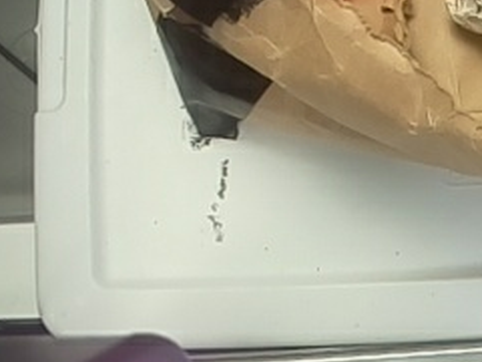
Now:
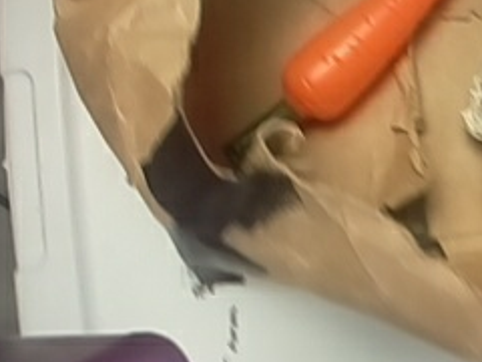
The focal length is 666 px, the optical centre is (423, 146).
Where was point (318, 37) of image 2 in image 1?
out of view
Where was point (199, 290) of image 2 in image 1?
[197, 142]
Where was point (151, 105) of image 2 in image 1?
out of view
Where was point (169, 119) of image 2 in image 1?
out of view
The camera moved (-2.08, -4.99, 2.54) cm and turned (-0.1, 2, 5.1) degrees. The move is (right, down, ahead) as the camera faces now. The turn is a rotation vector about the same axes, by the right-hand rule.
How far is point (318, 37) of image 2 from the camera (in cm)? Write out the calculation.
Same point in image 1: out of view, so can't triangulate
Estimated depth ≈ 24.9 cm
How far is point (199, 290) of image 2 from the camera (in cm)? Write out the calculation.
Same point in image 1: (197, 142)
Lens distortion: small
With the camera's turn undone = (197, 142) rotated by (0.1, -2, -5.1) degrees = (171, 162)
Disparity in y = 162 − 290 = -128 px
Pixels from centre = 162 − 146 = 16 px
Depth = (focal length × move down − pixels from centre × move ahead) ÷ disparity = (666 × (-4.99) − 16 × 2.54) ÷ (-128) = (-3323.34 − 40.64) ÷ (-128) = -3363.98 ÷ (-128) = 26.3 cm
